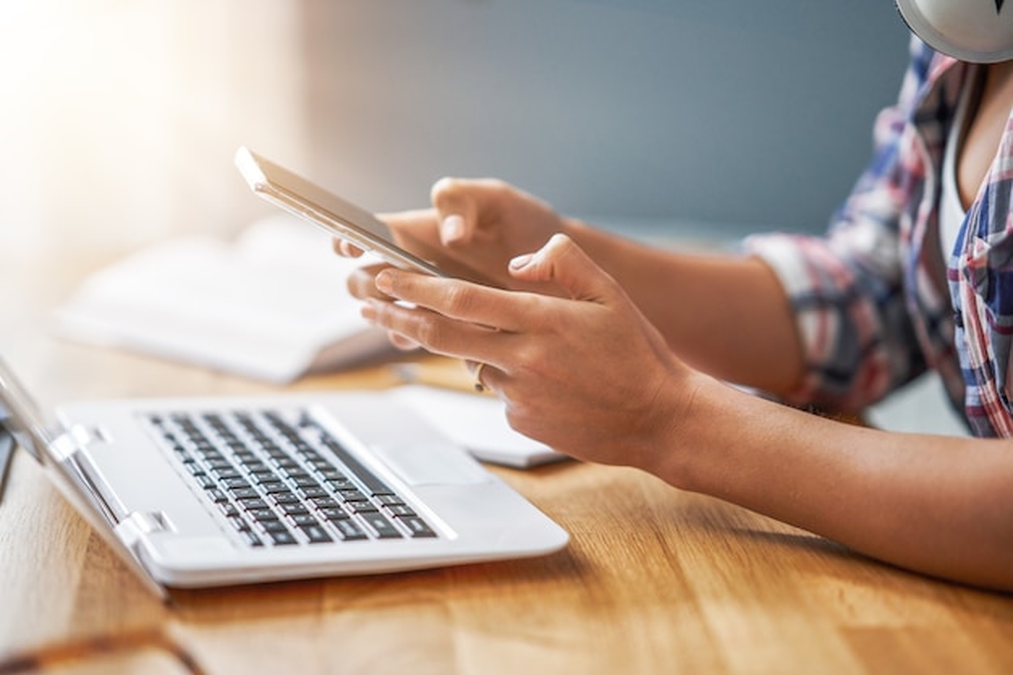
Question: Which one is deeper in the image, the smartphone at column 327, row 211 or the open book at column 230, row 303?
Answer: open book

Question: The smartphone at column 327, row 211 — real length? Use m.
Answer: 0.15

